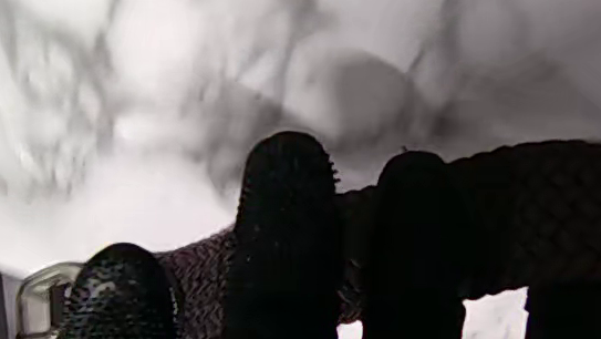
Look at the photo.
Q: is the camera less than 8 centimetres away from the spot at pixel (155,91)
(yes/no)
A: no
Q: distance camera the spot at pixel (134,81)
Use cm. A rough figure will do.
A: 14 centimetres
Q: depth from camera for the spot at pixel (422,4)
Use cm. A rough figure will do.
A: 11 centimetres
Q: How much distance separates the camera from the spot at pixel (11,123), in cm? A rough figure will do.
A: 16 centimetres
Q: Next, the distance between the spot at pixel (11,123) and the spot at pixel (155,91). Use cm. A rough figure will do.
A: 4 centimetres
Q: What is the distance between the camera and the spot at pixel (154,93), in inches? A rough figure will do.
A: 6 inches
